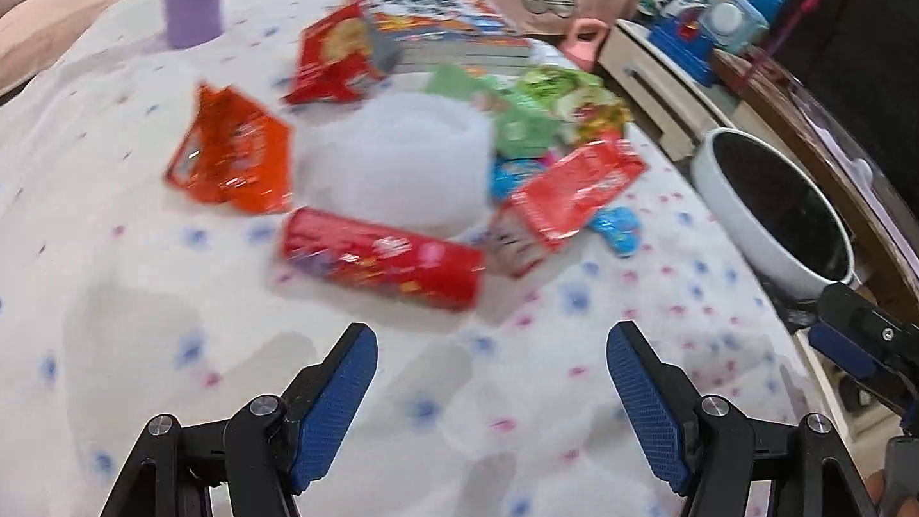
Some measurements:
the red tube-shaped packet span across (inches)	1
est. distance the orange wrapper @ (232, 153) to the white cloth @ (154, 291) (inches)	3
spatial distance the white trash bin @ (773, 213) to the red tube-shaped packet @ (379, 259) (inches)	17
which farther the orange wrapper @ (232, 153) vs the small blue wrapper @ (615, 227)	small blue wrapper
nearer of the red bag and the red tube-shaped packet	red tube-shaped packet
